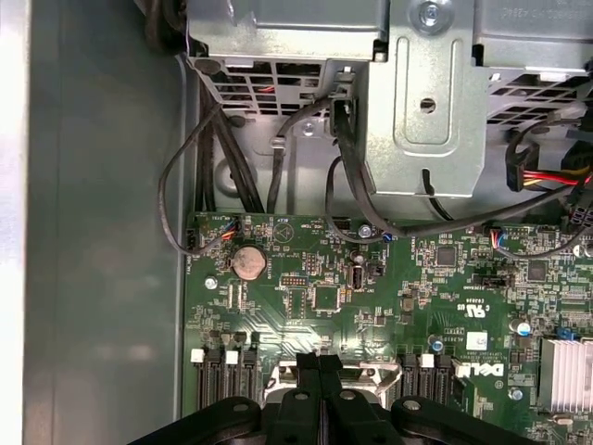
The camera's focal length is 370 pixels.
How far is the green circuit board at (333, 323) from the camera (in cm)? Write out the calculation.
True size ≈ 23.1 cm
Edge pixels: (185, 314), (550, 337)
Size in pixels = √((550 - 185)² + (337 - 314)²) = 366 px
Distance = focal length × true size / size in pixels = 370 × 23.1 / 366 = 23.4 cm
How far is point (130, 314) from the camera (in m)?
0.160
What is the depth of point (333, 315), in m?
0.230
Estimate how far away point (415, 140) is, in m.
0.145
